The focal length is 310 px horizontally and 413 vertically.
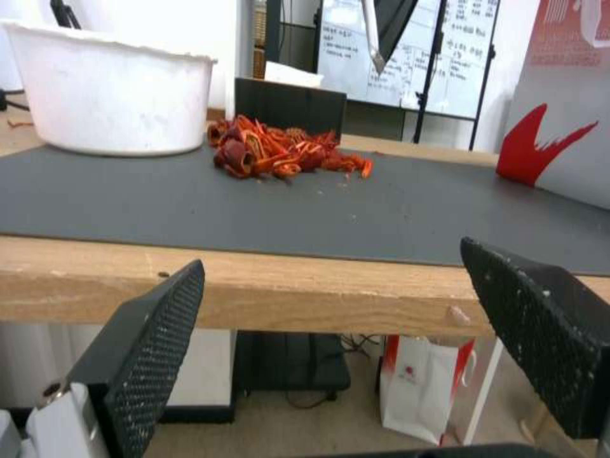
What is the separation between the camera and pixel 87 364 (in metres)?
0.07

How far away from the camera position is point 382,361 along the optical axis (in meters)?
1.12

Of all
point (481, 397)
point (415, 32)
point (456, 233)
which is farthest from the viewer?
point (415, 32)

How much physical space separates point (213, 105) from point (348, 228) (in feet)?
2.04

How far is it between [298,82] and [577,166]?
490 mm

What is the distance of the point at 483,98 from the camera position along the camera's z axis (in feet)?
8.91

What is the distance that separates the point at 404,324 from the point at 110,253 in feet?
0.57

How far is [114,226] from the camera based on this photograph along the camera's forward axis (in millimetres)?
198

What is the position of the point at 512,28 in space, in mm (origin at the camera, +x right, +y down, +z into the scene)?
(1746, -1279, 2558)

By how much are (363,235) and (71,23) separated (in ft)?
2.09

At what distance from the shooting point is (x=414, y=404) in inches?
42.18

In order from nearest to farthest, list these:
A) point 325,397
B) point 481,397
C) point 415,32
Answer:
point 481,397, point 325,397, point 415,32

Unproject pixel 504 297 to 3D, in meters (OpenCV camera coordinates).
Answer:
(0.062, 0.015, 0.096)

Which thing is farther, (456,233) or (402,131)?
(402,131)

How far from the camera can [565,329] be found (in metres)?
0.07

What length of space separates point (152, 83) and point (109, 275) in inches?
8.45

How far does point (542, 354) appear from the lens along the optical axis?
0.08 m

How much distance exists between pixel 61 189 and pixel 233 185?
0.14m

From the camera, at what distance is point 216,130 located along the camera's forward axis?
1.437 ft

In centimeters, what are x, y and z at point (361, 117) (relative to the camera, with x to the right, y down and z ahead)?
(50.0, -74.6, 268.7)

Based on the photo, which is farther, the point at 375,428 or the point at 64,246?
the point at 375,428

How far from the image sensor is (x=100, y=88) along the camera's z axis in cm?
29.6

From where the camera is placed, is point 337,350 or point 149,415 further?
point 337,350
